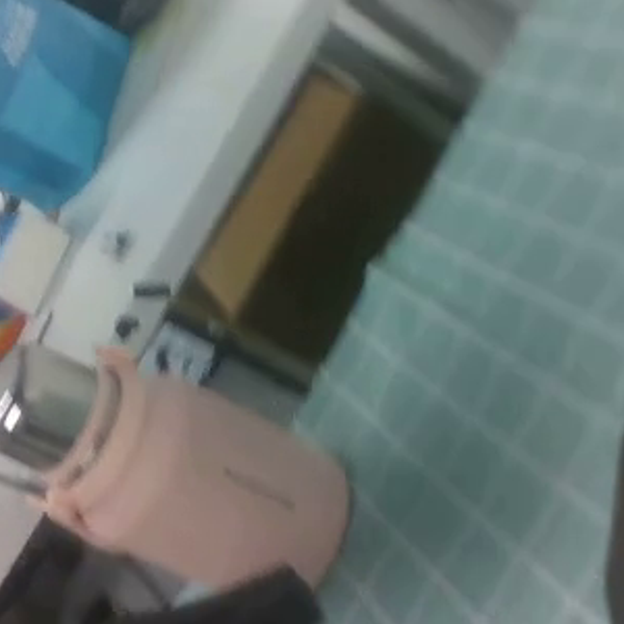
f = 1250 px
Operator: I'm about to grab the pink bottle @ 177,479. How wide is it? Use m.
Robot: approximately 0.108 meters
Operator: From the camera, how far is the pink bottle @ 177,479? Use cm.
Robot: approximately 74.3 centimeters
